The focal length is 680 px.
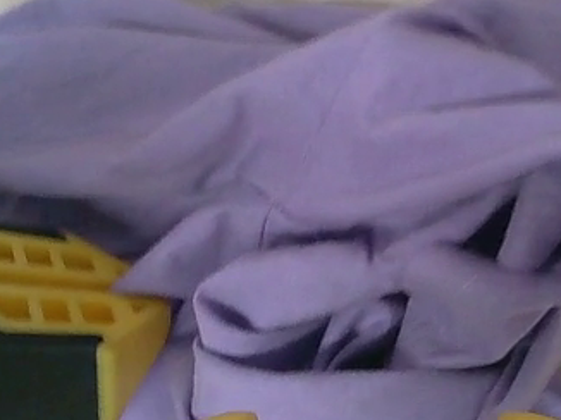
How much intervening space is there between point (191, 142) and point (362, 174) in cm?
6.5

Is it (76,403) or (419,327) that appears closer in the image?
(419,327)

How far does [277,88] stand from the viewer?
197 millimetres

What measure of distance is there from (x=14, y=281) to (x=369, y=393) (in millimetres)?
107

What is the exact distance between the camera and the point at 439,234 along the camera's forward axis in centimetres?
16.0

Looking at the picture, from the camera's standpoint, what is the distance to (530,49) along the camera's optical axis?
22.4cm

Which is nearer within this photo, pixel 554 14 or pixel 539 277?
pixel 539 277

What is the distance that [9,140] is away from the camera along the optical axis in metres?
0.283

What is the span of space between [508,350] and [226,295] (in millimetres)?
76

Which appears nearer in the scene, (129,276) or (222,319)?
(222,319)

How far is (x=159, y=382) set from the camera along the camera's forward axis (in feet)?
0.715

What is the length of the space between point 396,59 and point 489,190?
43mm

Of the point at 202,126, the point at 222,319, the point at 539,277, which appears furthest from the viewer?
the point at 202,126

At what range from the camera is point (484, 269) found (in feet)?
0.493

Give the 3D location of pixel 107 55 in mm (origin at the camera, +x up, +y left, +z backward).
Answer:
(60, 66, -271)

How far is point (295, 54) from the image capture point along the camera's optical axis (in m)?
0.193

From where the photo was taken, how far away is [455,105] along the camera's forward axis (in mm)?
163

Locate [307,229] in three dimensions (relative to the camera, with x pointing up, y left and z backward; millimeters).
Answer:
(-5, -8, -188)

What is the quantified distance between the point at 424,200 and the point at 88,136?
0.499 feet

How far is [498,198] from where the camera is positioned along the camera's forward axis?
0.493 feet

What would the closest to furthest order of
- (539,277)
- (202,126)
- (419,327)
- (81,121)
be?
(539,277) < (419,327) < (202,126) < (81,121)

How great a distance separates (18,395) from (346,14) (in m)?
0.184

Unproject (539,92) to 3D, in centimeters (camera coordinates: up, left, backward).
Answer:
(2.8, -6.1, -15.3)
